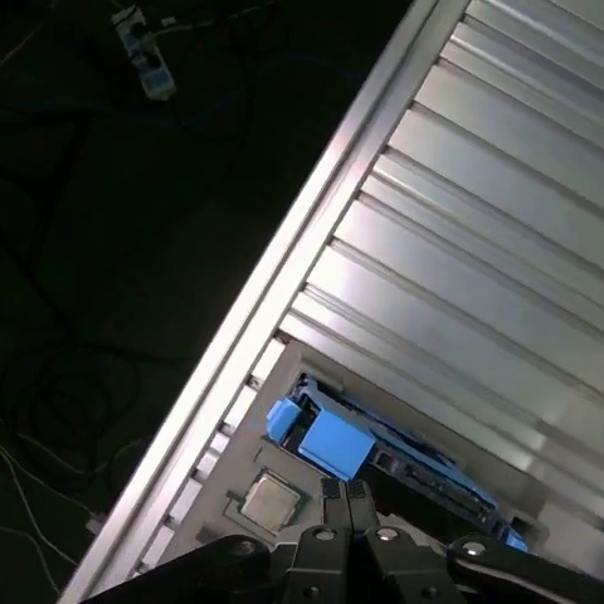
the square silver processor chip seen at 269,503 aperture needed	3.5 cm.
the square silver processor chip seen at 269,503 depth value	34.2 cm.
